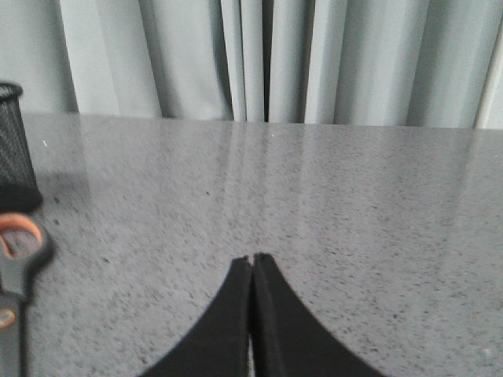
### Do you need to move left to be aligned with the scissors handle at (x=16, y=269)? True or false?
True.

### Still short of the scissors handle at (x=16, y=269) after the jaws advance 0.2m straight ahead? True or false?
False.

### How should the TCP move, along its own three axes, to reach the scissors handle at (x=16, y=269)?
0.149m to the left / 0.068m down / 0.114m forward.

